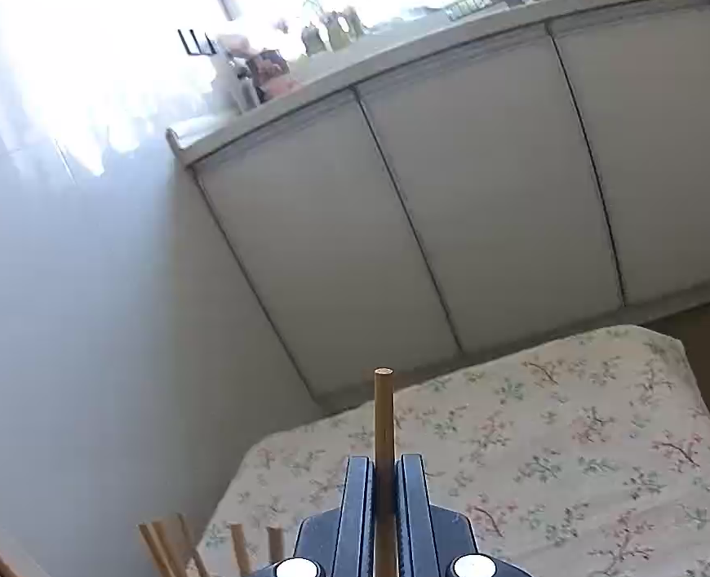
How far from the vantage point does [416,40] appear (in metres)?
0.875

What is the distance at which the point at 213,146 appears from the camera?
1.026 m

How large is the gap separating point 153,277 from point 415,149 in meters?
0.557

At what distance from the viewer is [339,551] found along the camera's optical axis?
83 mm

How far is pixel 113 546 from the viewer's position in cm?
56.2

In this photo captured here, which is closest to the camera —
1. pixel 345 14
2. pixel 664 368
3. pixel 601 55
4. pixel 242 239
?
pixel 664 368

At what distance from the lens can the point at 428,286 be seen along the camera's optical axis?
109.1 centimetres

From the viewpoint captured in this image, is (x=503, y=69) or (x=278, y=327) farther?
(x=278, y=327)

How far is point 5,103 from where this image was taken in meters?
0.603

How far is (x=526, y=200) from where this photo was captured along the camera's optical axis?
3.196ft

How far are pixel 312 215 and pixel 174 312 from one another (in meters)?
0.364

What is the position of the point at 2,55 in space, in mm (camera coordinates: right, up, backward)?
(-576, 398, -603)

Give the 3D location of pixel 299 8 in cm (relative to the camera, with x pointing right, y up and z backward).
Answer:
(-18.7, 90.9, -143.5)

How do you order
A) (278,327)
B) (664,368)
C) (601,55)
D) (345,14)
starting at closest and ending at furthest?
1. (664,368)
2. (601,55)
3. (278,327)
4. (345,14)

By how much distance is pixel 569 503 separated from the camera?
0.409 m

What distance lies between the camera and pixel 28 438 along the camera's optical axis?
1.674 feet

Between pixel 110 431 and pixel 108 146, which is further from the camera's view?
pixel 108 146

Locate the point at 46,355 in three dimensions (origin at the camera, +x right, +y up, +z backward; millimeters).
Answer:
(-421, -79, -584)

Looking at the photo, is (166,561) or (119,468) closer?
(166,561)

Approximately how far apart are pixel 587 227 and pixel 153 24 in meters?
1.137

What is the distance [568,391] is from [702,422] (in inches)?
6.67

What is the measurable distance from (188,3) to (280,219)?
81.4 centimetres

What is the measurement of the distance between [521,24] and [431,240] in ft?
1.600
